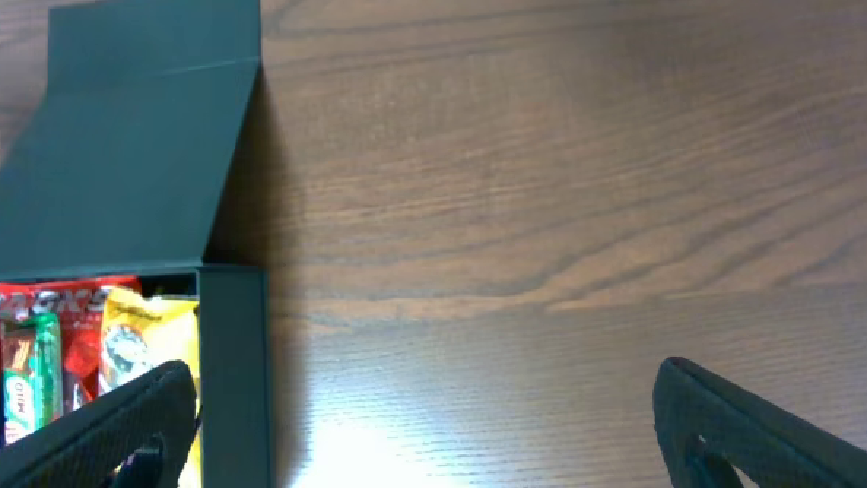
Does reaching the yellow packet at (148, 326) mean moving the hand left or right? left
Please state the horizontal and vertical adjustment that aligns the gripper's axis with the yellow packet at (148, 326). left 6.5in, down 4.1in
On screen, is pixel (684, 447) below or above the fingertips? below
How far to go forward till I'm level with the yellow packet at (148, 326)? about 6.3in
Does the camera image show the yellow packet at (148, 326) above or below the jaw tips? above
